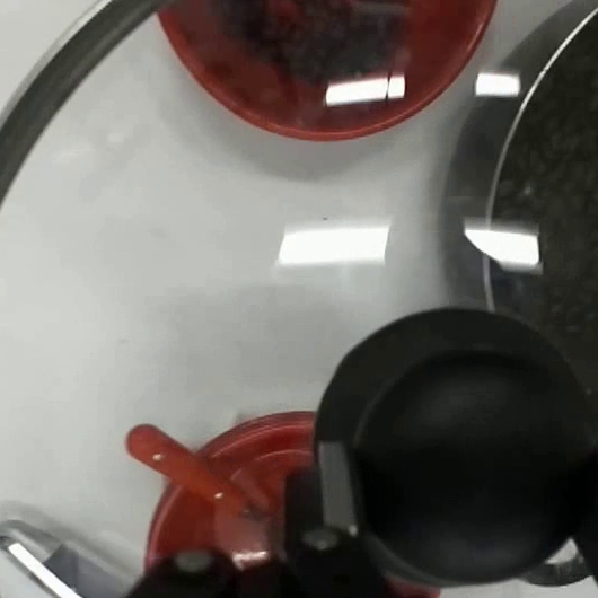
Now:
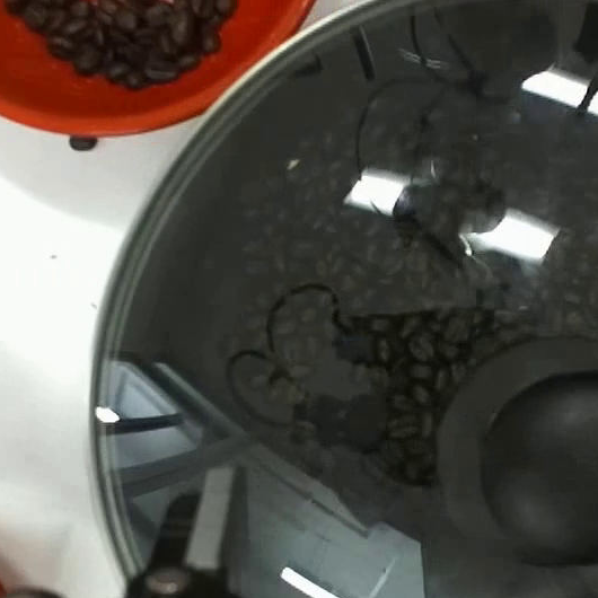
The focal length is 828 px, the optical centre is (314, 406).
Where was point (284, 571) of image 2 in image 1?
hidden
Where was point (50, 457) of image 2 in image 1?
hidden
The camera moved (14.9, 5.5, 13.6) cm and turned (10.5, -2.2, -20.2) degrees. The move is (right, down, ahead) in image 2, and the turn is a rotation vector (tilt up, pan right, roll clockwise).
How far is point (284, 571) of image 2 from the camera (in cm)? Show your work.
Match in image 1: hidden, so can't triangulate
Depth by eye ≈ 32.0 cm
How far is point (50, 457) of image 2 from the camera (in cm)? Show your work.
Match in image 1: hidden, so can't triangulate
Depth by eye ≈ 34.1 cm
